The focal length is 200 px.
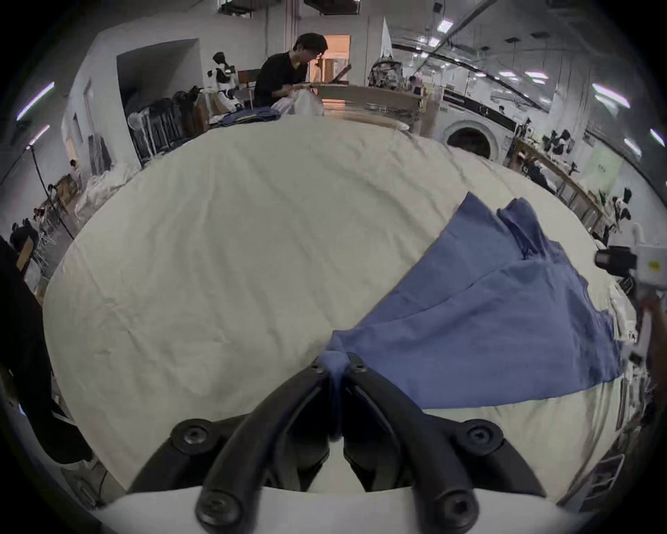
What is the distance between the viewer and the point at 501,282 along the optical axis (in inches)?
7.68

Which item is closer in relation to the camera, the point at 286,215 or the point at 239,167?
the point at 286,215

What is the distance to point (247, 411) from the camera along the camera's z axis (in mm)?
119

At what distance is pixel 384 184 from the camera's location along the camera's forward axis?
1.045 ft

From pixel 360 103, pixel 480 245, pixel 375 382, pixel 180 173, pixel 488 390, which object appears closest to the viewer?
pixel 375 382

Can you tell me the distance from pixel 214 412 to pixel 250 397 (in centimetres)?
3.7

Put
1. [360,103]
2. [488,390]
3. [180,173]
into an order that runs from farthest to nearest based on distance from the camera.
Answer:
1. [360,103]
2. [180,173]
3. [488,390]

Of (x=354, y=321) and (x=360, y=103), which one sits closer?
(x=354, y=321)

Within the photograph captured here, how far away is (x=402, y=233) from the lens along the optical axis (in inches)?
9.61

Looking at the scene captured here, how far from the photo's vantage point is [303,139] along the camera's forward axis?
447 millimetres

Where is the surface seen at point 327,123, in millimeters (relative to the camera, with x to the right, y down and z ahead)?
(-22, -534, 610)

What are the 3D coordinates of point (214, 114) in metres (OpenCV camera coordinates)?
(-2.666, -3.422, 3.012)

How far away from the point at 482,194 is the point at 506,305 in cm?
30.8

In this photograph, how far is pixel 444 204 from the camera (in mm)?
304

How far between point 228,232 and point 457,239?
0.309m

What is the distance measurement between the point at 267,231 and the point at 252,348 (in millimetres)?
139

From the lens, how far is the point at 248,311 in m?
0.170

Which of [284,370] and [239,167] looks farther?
[239,167]

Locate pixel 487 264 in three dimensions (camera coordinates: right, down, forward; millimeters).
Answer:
(214, -4, 222)

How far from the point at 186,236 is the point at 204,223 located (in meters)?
0.032

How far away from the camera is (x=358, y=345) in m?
0.153

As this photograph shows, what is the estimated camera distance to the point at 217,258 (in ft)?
0.664

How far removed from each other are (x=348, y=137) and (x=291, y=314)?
535mm
